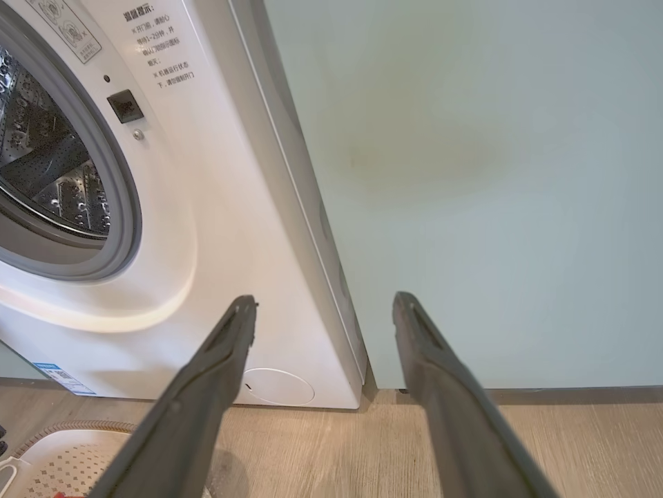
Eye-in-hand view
> Between the surface at column 98, row 127 and the surface at column 558, row 407, which is nearer the lens?
The surface at column 98, row 127
> How far does the camera sit from the surface at column 114, row 81?
Roughly 237 millimeters
> Let me check the distance from the surface at column 430, row 117 to the surface at column 627, row 382.
Roughly 395 millimeters
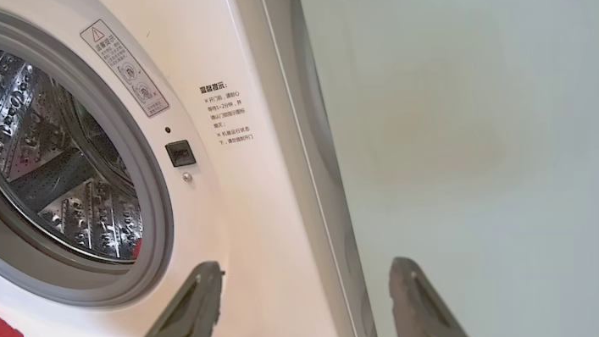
> How far does the camera sit from the surface at column 530, row 277?
Roughly 320 millimeters
> Let me check the distance from the surface at column 268, row 46 to the surface at column 280, row 262.
Roughly 184 millimeters
